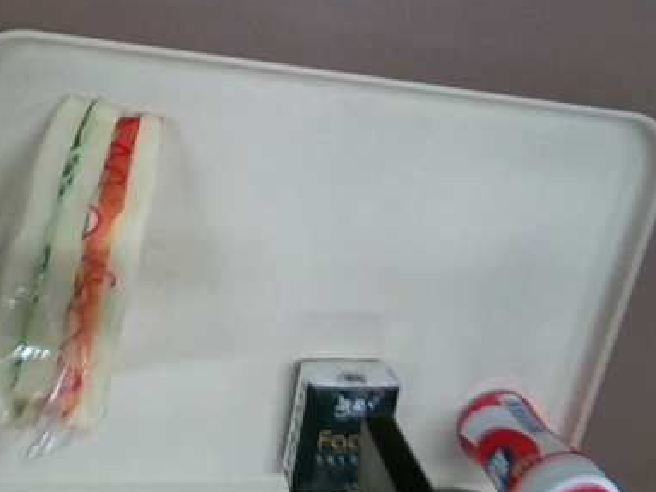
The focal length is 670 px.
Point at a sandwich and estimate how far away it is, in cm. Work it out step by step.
Location: (64, 270)
Edge pixels: (21, 428), (102, 102)
Apparent size = √((102 - 21)² + (428 - 102)²) = 336 px
Physical size ≈ 16.1 cm
Depth = focal length × physical size / apparent size = 670 × 16.1 / 336 = 32.1 cm
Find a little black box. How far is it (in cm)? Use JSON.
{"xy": [338, 427], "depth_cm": 36.9}
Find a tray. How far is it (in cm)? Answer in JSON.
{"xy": [437, 218], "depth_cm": 36.9}
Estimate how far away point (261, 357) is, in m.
0.38
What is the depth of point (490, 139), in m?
0.36
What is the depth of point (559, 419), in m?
0.43
